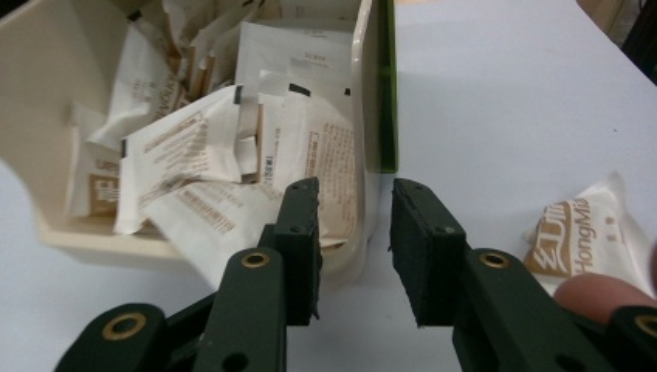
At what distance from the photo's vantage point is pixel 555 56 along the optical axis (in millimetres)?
254

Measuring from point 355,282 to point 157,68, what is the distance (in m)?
0.141

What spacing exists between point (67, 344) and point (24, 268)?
7.2cm

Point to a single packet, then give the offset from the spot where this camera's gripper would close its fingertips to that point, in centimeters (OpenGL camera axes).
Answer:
(583, 236), offset (9.2, -1.3, -1.9)

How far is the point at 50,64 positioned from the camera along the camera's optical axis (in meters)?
0.133

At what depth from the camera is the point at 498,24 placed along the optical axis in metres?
0.303

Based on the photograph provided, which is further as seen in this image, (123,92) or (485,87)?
(485,87)

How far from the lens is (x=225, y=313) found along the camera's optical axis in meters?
0.055

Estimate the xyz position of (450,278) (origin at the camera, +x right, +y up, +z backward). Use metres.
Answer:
(0.027, -0.021, -0.075)

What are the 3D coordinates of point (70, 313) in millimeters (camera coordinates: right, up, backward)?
(-132, -66, -172)

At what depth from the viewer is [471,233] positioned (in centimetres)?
16.4

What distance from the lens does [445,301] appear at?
7.7 centimetres

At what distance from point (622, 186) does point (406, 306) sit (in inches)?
4.11

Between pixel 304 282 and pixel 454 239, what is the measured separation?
0.111 ft

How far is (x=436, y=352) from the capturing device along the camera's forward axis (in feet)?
0.428

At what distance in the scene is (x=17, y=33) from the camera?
0.401 ft

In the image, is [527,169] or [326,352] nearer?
[326,352]

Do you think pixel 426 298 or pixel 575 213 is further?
pixel 575 213
